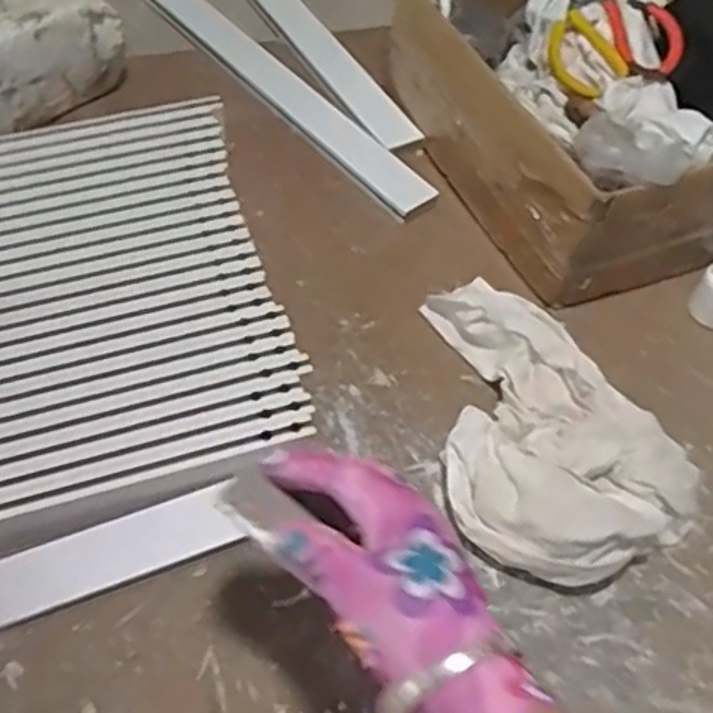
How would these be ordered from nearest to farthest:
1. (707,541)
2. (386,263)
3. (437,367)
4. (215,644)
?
(215,644), (707,541), (437,367), (386,263)

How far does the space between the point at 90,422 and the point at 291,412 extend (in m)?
0.133

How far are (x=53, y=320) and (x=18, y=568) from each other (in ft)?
0.583

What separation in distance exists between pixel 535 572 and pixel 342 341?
0.220m

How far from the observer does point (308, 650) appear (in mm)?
511

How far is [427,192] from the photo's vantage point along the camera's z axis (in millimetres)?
734

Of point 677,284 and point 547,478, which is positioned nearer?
point 547,478

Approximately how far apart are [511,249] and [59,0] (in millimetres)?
458

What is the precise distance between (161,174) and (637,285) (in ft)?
1.323

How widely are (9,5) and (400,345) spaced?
466 mm

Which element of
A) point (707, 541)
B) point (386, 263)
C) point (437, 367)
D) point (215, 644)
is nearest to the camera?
point (215, 644)

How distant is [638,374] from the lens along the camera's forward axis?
25.71 inches

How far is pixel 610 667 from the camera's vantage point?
20.43 inches

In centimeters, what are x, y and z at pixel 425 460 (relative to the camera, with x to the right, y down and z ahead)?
(4.7, 7.1, 59.5)

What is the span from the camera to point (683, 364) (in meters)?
0.665

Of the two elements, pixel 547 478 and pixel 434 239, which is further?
pixel 434 239

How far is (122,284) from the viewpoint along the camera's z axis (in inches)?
24.69

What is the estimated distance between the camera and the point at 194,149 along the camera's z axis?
0.713m

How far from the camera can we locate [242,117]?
2.638 ft

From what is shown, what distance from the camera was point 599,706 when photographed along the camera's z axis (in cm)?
50.4

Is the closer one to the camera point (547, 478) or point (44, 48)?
point (547, 478)

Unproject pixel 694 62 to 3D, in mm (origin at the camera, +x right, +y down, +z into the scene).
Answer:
(296, -260, 755)

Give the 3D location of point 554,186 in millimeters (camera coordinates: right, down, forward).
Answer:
(145, -126, 630)
